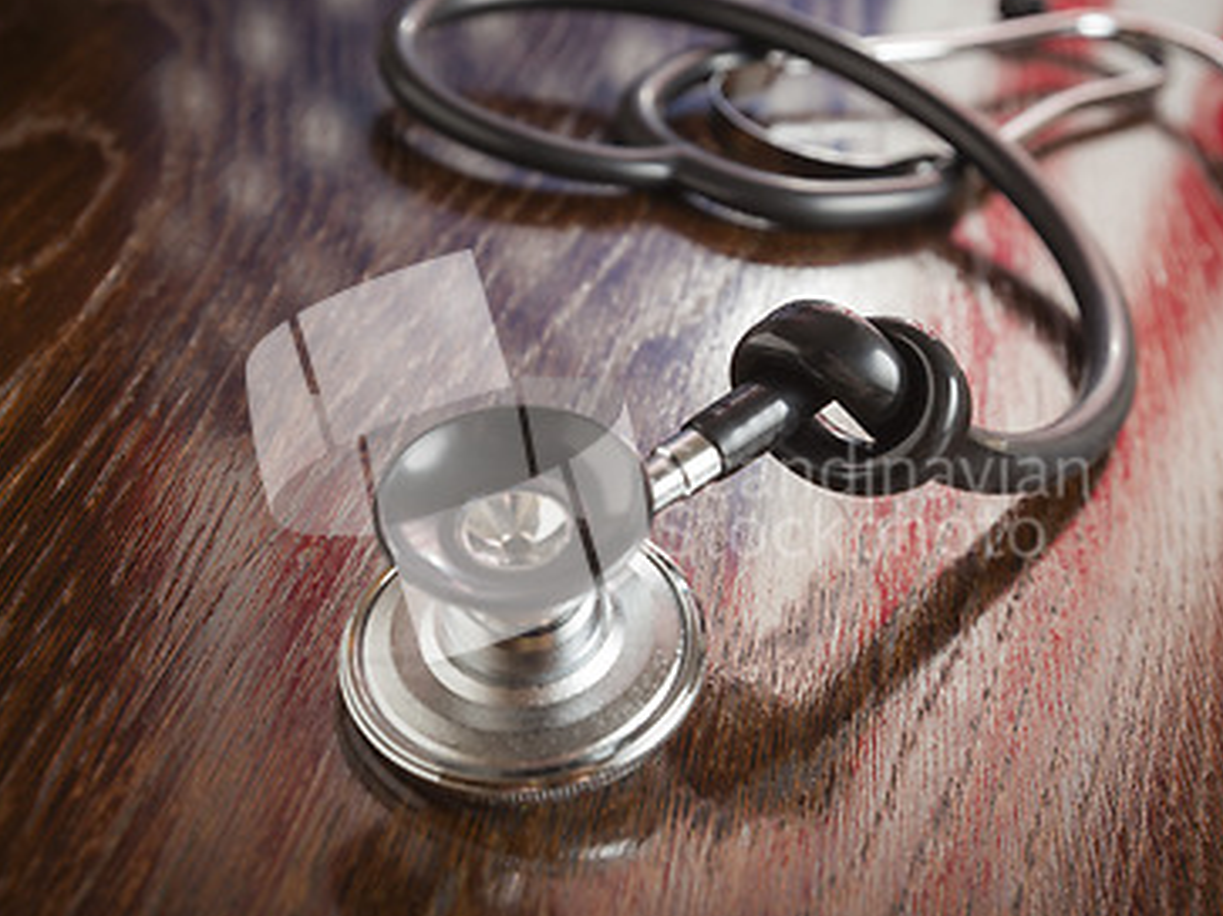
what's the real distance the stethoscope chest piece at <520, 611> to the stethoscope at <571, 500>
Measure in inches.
0.7 inches
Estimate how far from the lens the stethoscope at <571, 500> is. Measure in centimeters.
24.8 centimeters
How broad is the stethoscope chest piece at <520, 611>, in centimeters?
4.9 centimeters
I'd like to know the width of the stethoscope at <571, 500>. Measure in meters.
0.148 meters
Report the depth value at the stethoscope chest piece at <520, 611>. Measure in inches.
9.4 inches
